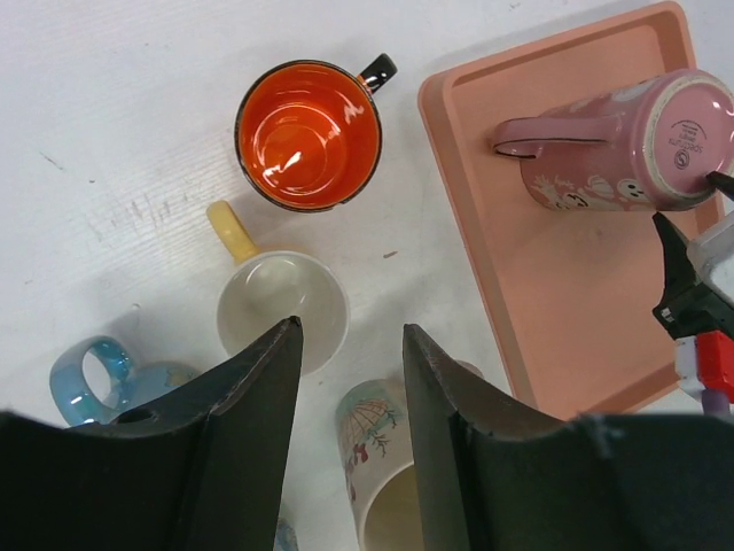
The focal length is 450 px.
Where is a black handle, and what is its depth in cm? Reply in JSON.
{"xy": [381, 69], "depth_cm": 28.4}
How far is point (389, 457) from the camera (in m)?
0.275
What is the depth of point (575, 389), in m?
0.430
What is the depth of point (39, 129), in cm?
30.7
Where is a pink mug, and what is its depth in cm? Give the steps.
Position in the image: (635, 148)
Opposite edges: (604, 94), (639, 210)
Size in pixels = sqrt((639 - 604)^2 + (210 - 94)^2) = 121 px
Real size: about 7.8 cm
Distance from the camera = focal length * real size / size in pixels = 450 * 7.8 / 121 = 29.0 cm
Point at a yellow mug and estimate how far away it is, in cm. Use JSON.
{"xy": [273, 286], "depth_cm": 35.9}
